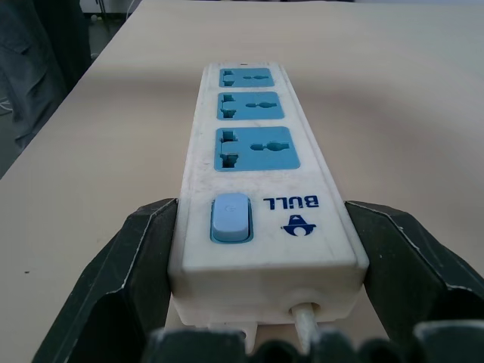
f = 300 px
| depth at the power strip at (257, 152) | 11.7 cm |
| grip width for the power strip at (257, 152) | 5.6 cm |
